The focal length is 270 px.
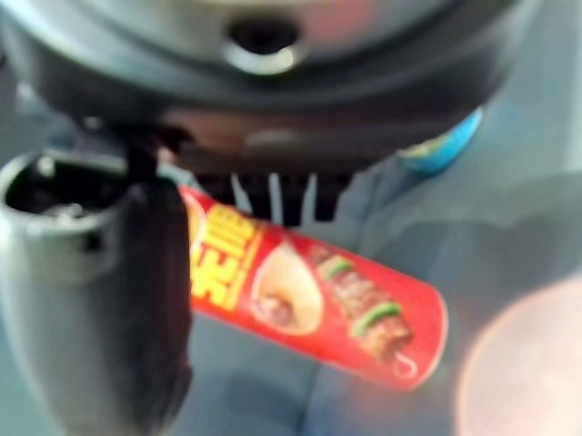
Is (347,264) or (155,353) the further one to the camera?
(347,264)

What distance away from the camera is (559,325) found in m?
0.080

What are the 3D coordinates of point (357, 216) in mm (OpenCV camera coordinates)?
(73, -11, 297)

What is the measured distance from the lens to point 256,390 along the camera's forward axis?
254 mm

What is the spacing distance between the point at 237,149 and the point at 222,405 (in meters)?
0.265

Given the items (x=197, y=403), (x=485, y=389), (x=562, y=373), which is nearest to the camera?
(x=562, y=373)

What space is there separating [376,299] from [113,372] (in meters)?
0.103

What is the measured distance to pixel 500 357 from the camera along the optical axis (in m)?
0.096

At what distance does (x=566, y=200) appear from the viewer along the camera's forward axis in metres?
0.093

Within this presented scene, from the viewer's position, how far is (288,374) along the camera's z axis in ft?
0.847

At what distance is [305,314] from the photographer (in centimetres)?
12.6

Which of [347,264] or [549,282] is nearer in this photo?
[549,282]

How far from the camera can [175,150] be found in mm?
64

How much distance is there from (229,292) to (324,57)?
100 millimetres

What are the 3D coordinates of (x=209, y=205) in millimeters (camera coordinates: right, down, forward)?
(-37, -10, 124)

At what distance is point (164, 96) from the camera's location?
4.8 centimetres

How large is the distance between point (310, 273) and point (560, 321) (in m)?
0.084
